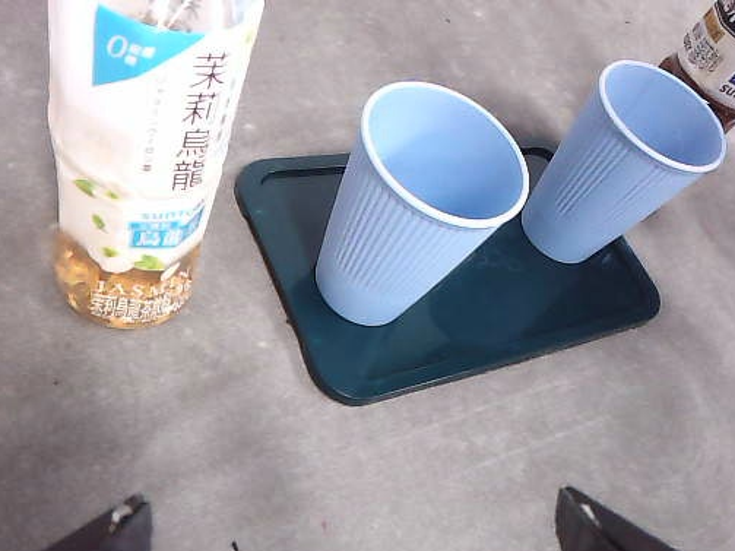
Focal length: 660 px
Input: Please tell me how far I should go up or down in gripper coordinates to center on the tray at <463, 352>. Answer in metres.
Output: 0.063 meters down
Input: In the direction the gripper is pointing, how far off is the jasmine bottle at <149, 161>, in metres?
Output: 0.129 meters
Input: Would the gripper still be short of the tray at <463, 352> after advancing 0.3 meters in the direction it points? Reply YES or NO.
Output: NO
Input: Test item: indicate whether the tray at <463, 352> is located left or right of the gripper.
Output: Right
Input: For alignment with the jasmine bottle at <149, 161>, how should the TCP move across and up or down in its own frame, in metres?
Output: 0.071 meters left, 0.052 meters up
